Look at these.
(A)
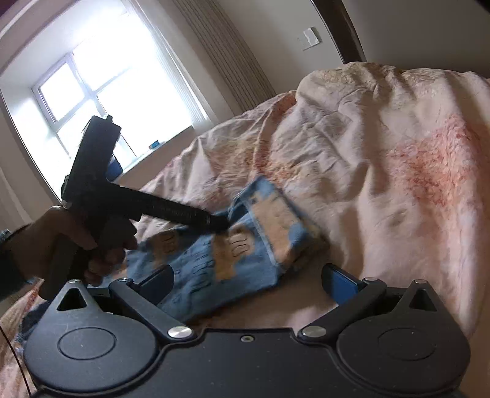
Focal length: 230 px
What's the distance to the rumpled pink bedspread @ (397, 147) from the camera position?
20.8 centimeters
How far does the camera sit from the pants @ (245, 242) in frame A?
20.2 centimeters
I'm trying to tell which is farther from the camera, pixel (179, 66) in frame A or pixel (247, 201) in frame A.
pixel (179, 66) in frame A
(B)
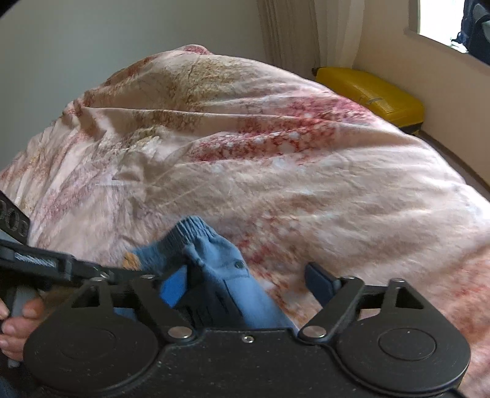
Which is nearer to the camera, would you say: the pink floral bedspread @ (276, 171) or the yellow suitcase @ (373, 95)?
the pink floral bedspread
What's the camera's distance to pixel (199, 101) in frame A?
144.2 centimeters
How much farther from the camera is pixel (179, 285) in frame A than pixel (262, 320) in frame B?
6.7 centimeters
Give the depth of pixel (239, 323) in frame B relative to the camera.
13.7 centimeters
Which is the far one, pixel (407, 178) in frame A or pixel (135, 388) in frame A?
pixel (407, 178) in frame A
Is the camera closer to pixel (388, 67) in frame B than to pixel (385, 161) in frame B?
no
